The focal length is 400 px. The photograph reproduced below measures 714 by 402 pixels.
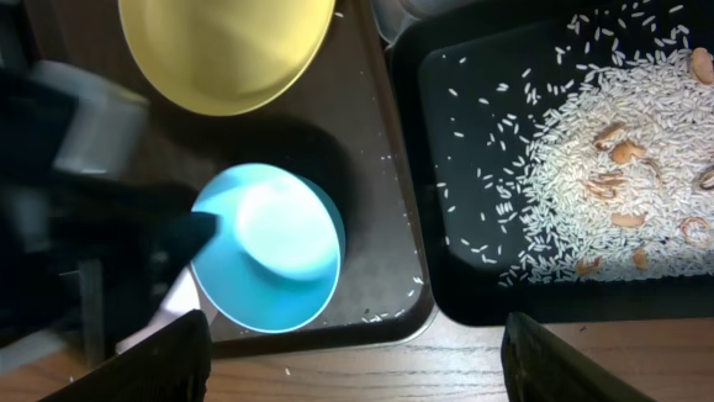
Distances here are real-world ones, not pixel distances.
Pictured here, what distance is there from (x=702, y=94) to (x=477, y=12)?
13.3cm

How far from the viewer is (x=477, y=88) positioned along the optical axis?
0.260 m

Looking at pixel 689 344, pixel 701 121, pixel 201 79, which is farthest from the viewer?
pixel 201 79

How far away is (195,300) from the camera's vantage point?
352 millimetres

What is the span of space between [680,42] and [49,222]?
0.334 metres

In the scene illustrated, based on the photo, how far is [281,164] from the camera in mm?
312

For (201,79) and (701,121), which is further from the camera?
(201,79)

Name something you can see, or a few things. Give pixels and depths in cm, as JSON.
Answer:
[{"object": "shallow black tray", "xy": [454, 290], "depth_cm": 28.1}]

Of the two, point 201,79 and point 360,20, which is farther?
point 201,79

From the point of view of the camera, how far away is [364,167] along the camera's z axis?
11.48 inches

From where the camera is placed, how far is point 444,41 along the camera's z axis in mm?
260

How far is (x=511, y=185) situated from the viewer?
10.35 inches

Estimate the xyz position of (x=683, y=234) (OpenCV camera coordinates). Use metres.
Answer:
(0.193, 0.020, 0.237)

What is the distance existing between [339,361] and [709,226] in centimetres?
26.5

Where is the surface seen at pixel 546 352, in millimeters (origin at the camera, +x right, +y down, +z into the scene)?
(35, 28, 74)

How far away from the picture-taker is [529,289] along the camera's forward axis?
0.883 feet

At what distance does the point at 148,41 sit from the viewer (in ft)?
1.053

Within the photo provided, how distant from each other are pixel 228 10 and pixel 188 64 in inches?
2.17
